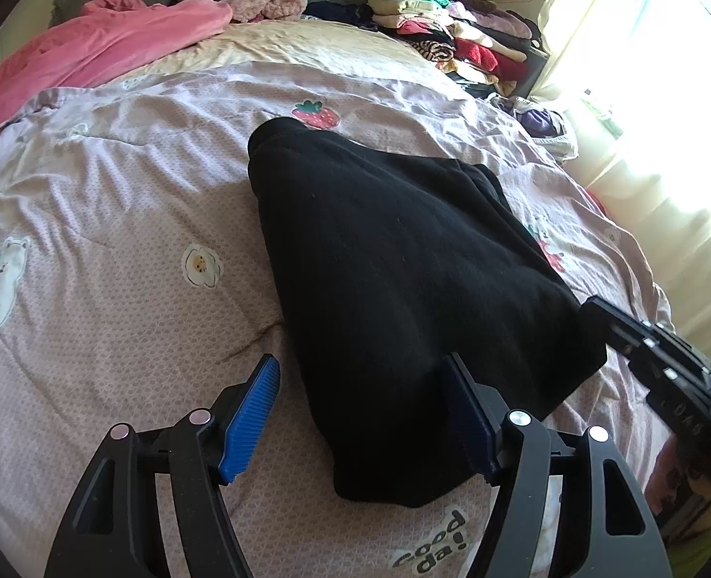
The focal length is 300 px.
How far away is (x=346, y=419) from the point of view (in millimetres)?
107

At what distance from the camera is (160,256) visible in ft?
0.547

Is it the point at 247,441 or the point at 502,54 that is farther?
the point at 502,54

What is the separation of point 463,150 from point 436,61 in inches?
50.09

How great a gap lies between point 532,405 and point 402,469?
82mm

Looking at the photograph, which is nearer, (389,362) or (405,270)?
(389,362)

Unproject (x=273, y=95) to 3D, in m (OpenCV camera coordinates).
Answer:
(-0.105, -0.245, 0.306)

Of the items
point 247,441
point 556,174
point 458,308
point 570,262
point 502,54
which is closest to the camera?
point 247,441

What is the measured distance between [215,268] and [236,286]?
0.068 feet

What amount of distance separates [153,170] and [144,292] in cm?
12.8

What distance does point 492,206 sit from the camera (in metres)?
0.193

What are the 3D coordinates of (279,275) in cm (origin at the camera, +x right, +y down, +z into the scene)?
(-3.7, -0.6, 14.2)

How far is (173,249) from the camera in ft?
0.565

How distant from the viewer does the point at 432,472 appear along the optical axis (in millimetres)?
101

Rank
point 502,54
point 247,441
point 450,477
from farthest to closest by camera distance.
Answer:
point 502,54 > point 450,477 > point 247,441

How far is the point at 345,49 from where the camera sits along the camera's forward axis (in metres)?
0.656

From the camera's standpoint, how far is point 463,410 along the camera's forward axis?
86 millimetres

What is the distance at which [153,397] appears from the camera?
122 millimetres

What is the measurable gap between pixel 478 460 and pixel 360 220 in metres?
0.117

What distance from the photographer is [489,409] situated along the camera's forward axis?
0.253 feet

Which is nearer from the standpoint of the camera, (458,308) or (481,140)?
(458,308)

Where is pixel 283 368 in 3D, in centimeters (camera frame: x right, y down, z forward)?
(-3.8, 4.2, 14.8)

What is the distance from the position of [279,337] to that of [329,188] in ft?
0.283
